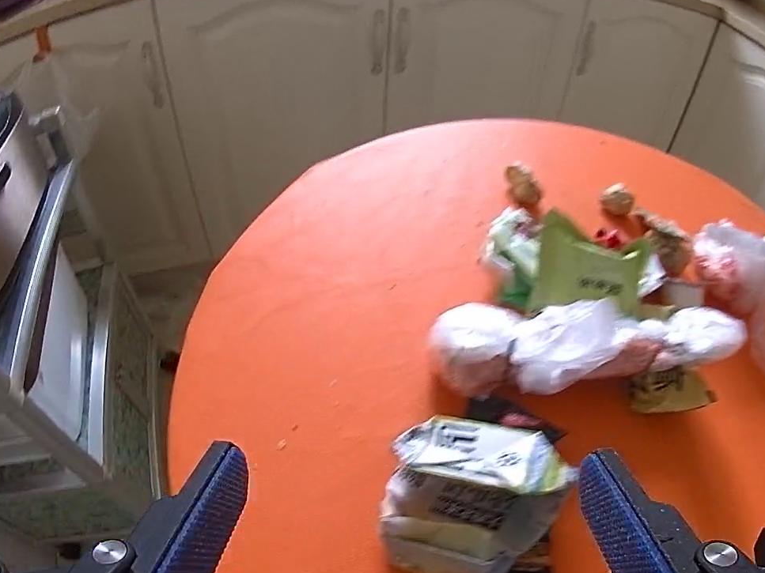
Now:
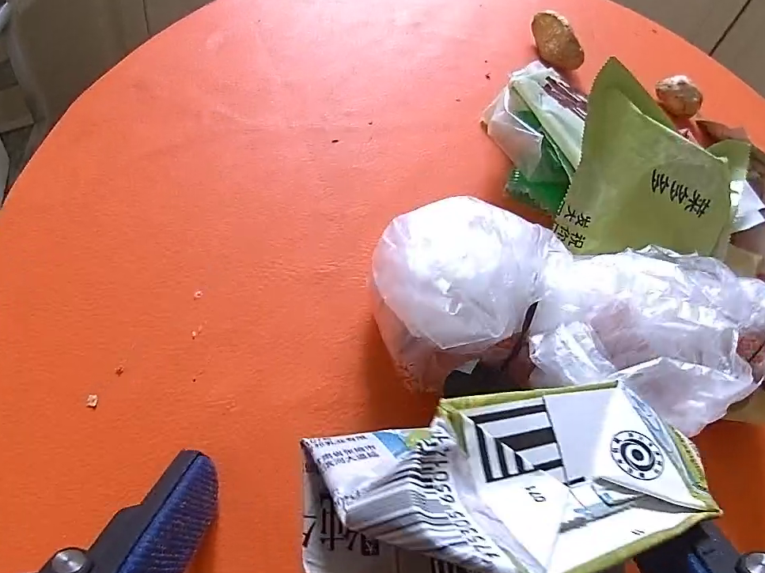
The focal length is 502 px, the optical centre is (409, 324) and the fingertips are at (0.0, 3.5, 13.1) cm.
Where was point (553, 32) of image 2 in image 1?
[518, 181]
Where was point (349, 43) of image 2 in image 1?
[386, 215]
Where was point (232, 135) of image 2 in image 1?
[326, 291]
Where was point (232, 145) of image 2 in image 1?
[328, 298]
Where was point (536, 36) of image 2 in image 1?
[509, 182]
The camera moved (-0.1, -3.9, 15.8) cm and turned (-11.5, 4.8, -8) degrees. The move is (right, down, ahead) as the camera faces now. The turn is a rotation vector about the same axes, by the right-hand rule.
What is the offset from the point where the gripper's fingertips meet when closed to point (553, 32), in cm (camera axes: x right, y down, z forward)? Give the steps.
Match in image 1: (518, 181)
Lens distortion: too large to triangulate
Depth by eye ≈ 23.7 cm
Right of the camera ≈ 8.0 cm
Down from the camera ≈ -16.3 cm
From the fingertips = (right, down, depth) - fingertips = (8.0, -16.3, 23.7) - (0.0, 3.5, 13.1) = (8.0, -19.8, 10.6) cm
Between the fingers? no
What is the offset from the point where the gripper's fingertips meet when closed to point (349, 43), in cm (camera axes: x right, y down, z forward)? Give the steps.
Match in image 1: (386, 215)
Lens distortion: too large to triangulate
Depth by eye ≈ 22.7 cm
Right of the camera ≈ -3.1 cm
Down from the camera ≈ -14.4 cm
From the fingertips = (right, down, depth) - fingertips = (-3.1, -14.4, 22.7) - (0.0, 3.5, 13.1) = (-3.1, -17.9, 9.6) cm
Between the fingers? no
